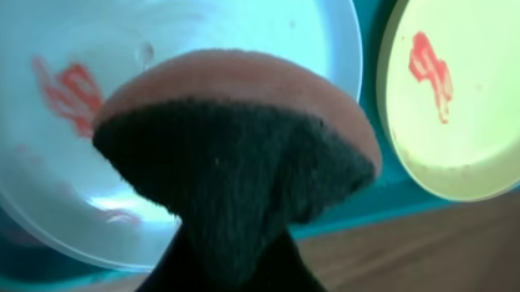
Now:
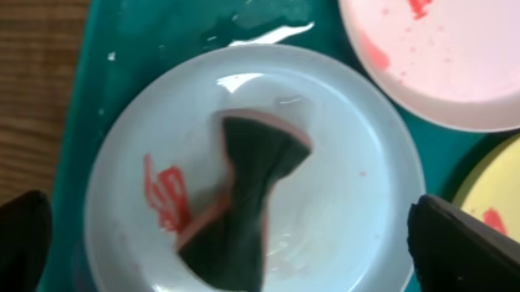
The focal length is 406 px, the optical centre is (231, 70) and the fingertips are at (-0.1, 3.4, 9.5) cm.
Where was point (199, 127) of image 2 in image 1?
[96, 7]
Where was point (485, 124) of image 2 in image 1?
out of view
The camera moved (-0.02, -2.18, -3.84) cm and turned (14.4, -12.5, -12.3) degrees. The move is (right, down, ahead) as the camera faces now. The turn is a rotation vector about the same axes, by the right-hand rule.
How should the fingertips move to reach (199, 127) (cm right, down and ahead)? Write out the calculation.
Same point in image 1: (96, 7)
Lens distortion: small
Corrected for the turn = (96, 7) rotated by (-14.4, 12.5, 12.3) degrees = (195, 93)
Disparity in y = 93 - 127 = -34 px
Pixels from centre = 93 - 70 = 23 px
Depth = (focal length × move down - pixels from centre × move ahead) / disparity = (406 × (-2.18) - 23 × (-3.84)) / (-34) = (-885.08 - (-88.32)) / (-34) = -796.76 / (-34) = 23.4 cm
Right of the camera = (x - centre x) × depth / focal length = (199 - 231) × 23.4 / 406 = -1.8 cm
Down from the camera = (y - centre y) × depth / focal length = (127 - 70) × 23.4 / 406 = 3.3 cm
From the fingertips = (right, down, depth) - fingertips = (-1.8, 3.3, 23.4) - (-0.1, 3.4, 9.5) = (-1.7, -0.1, 13.9) cm
Is that point where the fingertips would close? no
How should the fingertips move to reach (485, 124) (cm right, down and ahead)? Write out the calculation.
Same point in image 1: out of view, so can't triangulate
Depth ≈ 23.5 cm
Right of the camera ≈ 14.9 cm
Down from the camera ≈ 3.2 cm
From the fingertips = (right, down, depth) - fingertips = (14.9, 3.2, 23.5) - (-0.1, 3.4, 9.5) = (15.0, -0.2, 14.0) cm
Is that point where the fingertips would close? no
